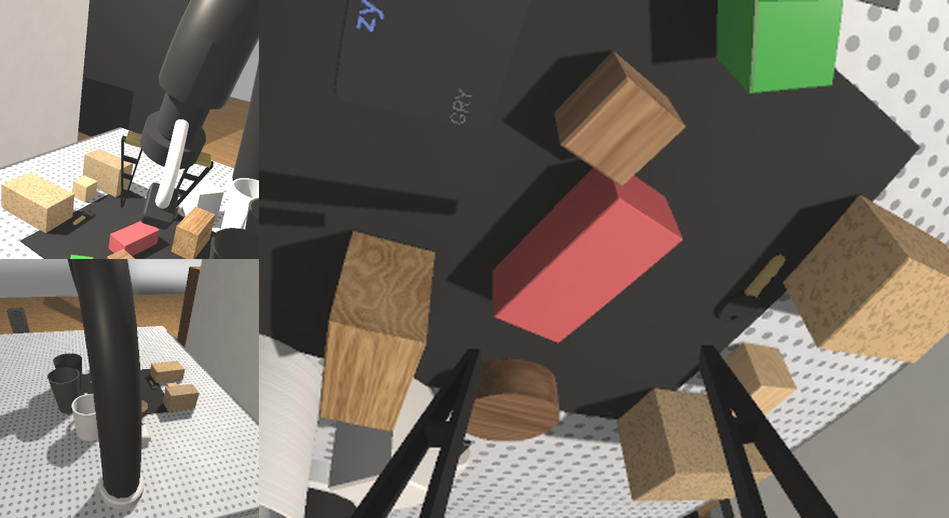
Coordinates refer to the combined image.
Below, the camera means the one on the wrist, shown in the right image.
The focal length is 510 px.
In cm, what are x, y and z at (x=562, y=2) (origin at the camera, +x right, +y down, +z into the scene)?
(-1.2, -7.7, 13.8)

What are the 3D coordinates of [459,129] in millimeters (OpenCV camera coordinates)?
(-49, -44, 163)

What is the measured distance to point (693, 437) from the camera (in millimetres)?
290

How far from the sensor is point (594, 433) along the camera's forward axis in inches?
13.48

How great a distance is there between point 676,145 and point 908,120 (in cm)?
11.4

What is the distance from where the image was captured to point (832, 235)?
229mm

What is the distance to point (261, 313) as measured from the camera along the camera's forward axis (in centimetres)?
20.7

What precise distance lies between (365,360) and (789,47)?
0.174 meters

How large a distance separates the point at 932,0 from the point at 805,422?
0.355 m

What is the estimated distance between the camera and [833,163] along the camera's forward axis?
20.2cm

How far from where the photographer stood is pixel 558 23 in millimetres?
143

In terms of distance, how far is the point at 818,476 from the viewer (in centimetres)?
59.6

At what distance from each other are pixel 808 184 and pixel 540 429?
0.192 metres

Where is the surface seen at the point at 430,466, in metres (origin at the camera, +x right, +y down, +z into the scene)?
(-0.087, 0.108, 0.236)

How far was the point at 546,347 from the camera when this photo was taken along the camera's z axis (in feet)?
0.843

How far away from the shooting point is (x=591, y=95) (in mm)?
148
